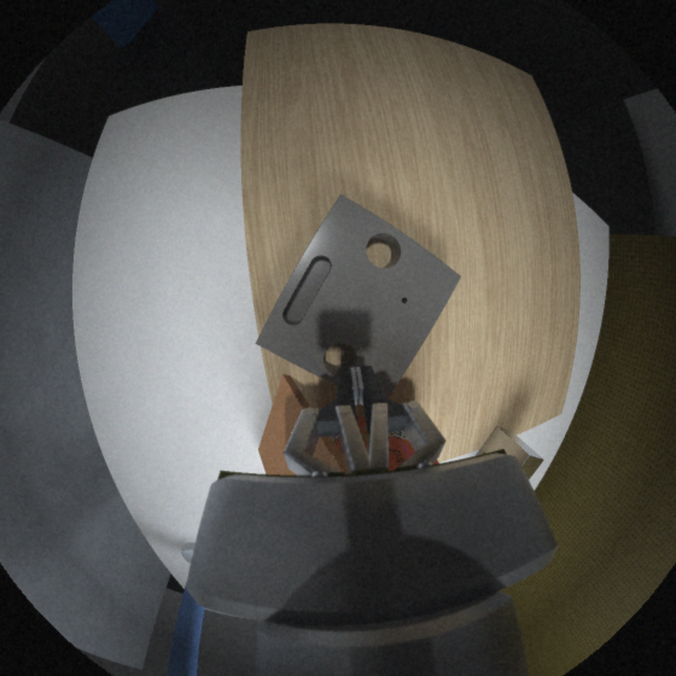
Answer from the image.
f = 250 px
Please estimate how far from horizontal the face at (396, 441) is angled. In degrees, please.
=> Approximately 90°
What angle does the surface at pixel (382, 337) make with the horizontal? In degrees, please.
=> Approximately 0°
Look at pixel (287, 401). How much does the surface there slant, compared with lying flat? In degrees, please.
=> Approximately 67°
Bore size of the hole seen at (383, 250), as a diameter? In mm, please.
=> Approximately 28 mm
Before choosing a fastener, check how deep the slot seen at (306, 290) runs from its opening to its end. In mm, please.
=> Approximately 16 mm
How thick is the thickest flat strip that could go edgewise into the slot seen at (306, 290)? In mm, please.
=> Approximately 16 mm
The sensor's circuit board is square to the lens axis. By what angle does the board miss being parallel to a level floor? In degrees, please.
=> Approximately 15°
